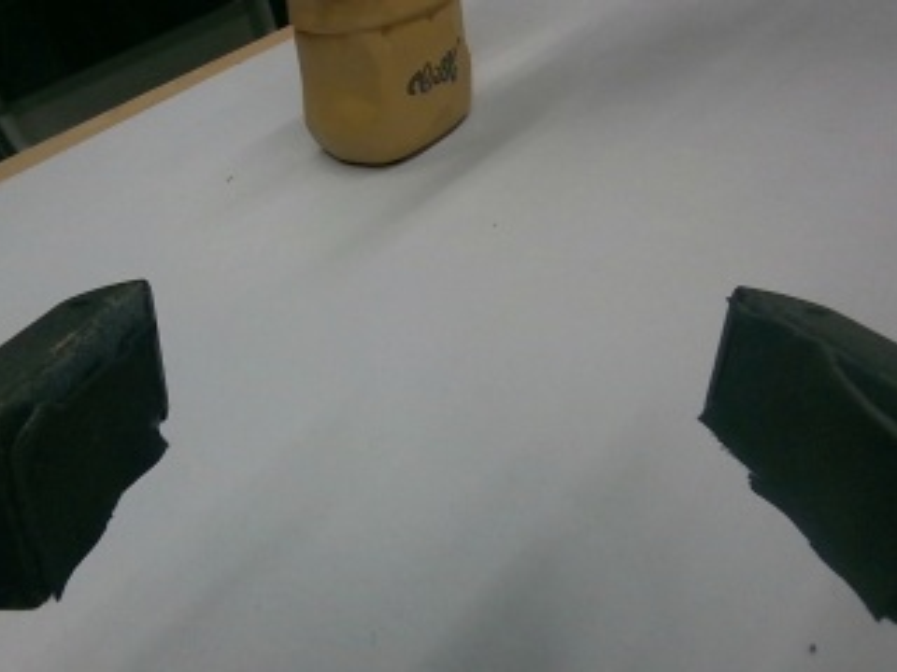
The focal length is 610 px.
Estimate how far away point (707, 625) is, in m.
0.123
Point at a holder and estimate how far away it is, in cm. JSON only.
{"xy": [382, 77], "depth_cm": 25.6}
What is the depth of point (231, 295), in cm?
23.6
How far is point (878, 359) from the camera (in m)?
0.069
